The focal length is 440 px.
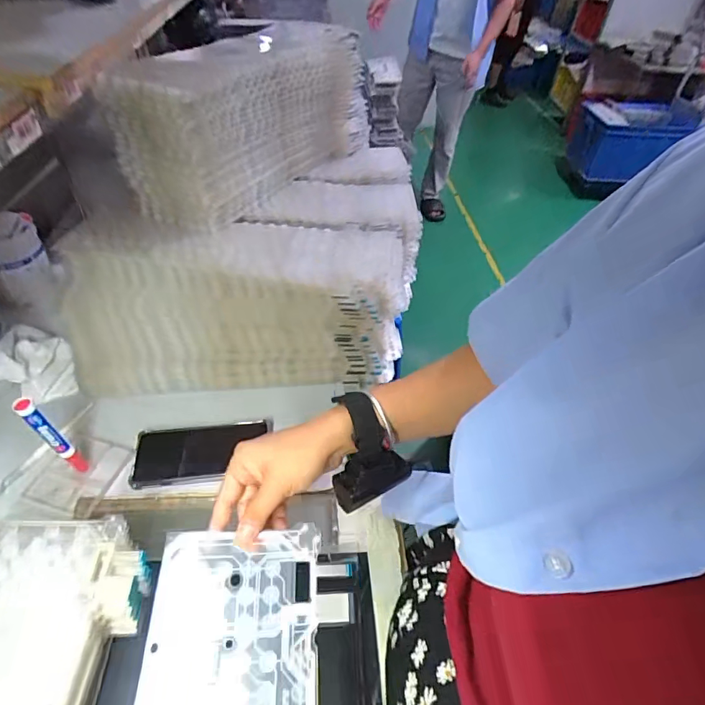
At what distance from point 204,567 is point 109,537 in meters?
0.13

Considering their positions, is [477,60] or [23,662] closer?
[23,662]

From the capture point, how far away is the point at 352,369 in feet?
1.96

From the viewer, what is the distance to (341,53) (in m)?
0.72

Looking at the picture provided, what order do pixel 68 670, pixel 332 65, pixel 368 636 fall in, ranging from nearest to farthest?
1. pixel 68 670
2. pixel 368 636
3. pixel 332 65

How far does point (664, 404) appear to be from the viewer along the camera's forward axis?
0.17 metres

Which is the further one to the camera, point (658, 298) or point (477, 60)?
point (477, 60)

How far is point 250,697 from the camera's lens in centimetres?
30.9

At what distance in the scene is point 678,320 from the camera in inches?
6.68

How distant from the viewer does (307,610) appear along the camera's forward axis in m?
0.34

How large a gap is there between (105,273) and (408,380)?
41.6 centimetres

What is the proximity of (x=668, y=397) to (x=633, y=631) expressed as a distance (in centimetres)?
9.0

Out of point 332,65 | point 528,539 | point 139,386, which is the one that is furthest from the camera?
point 332,65

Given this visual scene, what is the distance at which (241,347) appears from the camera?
1.935ft

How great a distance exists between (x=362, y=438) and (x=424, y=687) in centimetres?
17.9

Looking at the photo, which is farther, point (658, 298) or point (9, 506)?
point (9, 506)

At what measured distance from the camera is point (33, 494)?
52.0cm

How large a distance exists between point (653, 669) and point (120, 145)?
27.25 inches

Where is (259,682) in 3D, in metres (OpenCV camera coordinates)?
(-0.066, 0.235, 0.315)

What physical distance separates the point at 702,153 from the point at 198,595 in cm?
41.9

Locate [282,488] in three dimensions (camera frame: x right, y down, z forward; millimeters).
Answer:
(-58, 112, 366)

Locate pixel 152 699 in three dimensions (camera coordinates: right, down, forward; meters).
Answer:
(-0.137, 0.237, 0.302)

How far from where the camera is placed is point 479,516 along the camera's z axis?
22.7 cm
